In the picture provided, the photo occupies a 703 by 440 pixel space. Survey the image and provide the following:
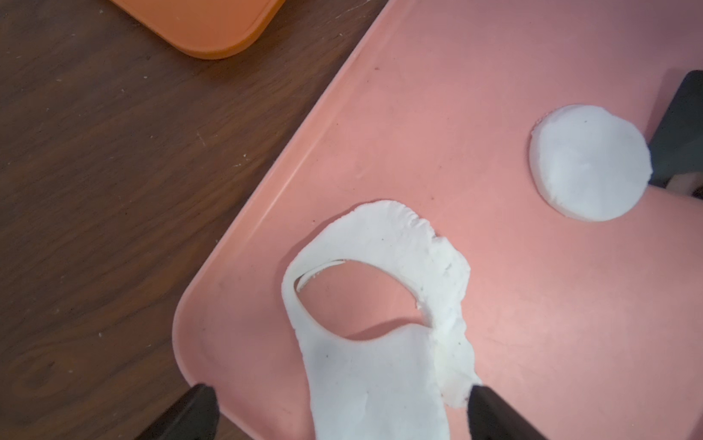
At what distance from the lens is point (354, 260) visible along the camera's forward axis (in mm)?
162

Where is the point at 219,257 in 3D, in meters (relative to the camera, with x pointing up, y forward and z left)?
(-0.019, 0.156, 0.073)

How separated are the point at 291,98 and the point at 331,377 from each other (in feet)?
0.479

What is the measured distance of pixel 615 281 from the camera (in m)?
0.170

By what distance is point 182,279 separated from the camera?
157mm

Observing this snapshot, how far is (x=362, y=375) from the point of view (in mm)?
151

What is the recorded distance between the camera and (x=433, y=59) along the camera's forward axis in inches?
6.79

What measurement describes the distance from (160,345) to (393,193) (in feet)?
0.495

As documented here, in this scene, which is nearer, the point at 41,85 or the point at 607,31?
the point at 41,85

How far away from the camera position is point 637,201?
0.545ft

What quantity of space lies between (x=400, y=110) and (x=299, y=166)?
0.067m

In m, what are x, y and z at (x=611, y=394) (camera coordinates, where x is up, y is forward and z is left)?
(-0.088, 0.166, -0.141)

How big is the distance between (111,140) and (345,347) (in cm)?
17.3

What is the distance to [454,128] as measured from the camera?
17.1cm

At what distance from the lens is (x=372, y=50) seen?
0.558 feet

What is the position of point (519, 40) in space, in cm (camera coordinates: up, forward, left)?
(10.3, 17.7, -10.1)

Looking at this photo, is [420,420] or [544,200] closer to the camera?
[420,420]

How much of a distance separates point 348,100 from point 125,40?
0.455 feet

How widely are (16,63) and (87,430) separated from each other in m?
0.201

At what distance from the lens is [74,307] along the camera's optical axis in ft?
0.502

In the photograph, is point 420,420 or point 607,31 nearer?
point 420,420
